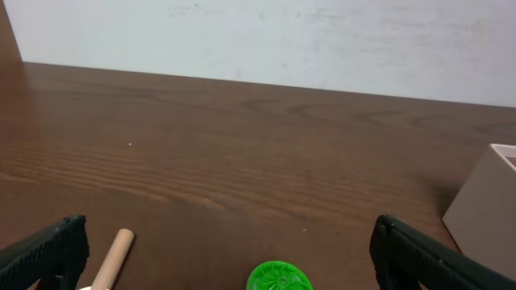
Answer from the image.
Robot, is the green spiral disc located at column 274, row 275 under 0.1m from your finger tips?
Nope
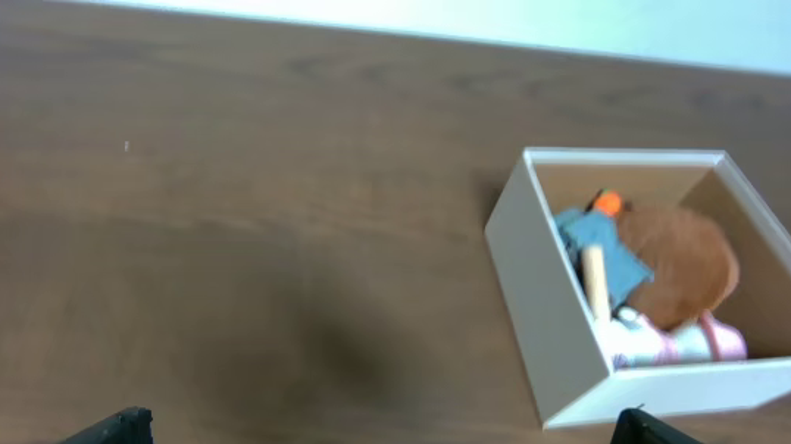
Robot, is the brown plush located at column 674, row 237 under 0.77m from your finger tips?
Yep
